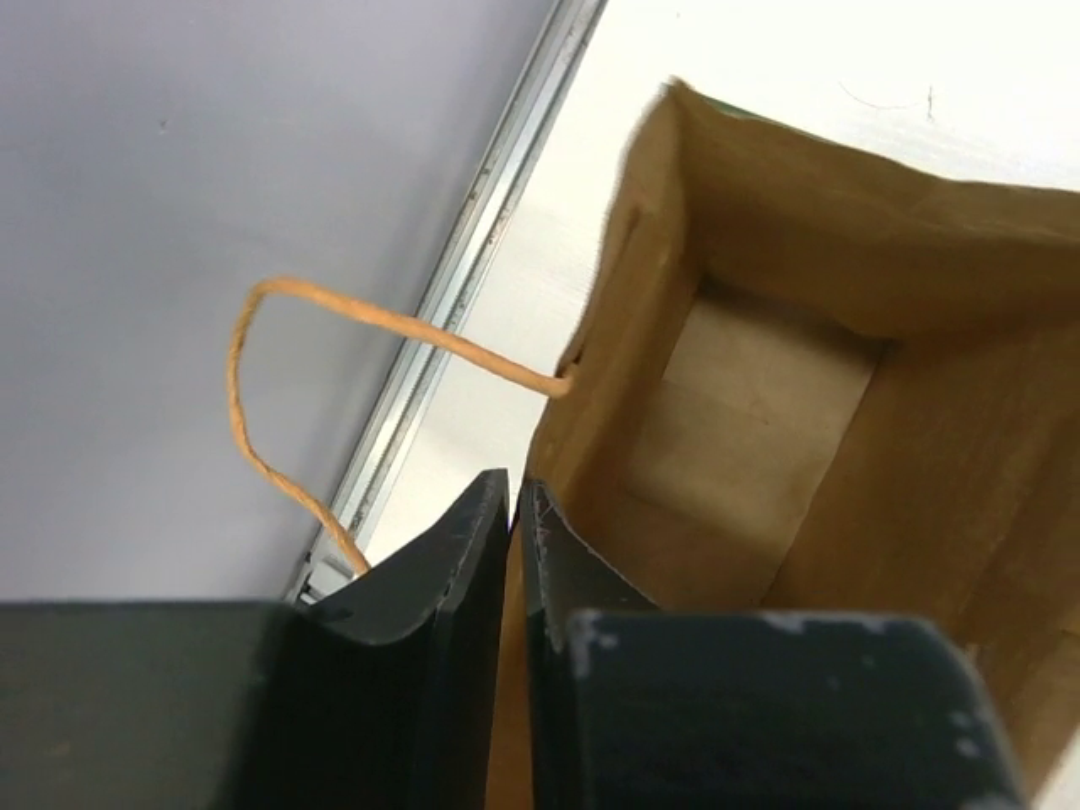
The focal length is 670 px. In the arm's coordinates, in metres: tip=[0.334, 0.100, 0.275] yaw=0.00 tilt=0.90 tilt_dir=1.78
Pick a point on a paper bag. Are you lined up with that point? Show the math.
Paper bag: pixel (819, 412)
Where the gripper would land if it went straight down: (638, 436)
Gap right in the image: about 0.100 m
Gap up in the image: about 0.015 m
Image right, in the arm's axes = (cos(yaw), sin(yaw)) = (cos(0.00), sin(0.00)) = (1.000, 0.000)
Image up, in the arm's axes = (-sin(yaw), cos(yaw)) = (0.000, 1.000)
Move = gap right * image right + gap up * image up = 0.100 * (1.000, 0.000) + 0.015 * (0.000, 1.000) = (0.100, 0.015) m
Goal = tip + move = (0.334, 0.100) + (0.100, 0.015) = (0.434, 0.115) m
Length of the move = sqrt(0.100^2 + 0.015^2) = 0.101 m
Lined up (within 0.02 m)? 0.101 >= 0.02, so no
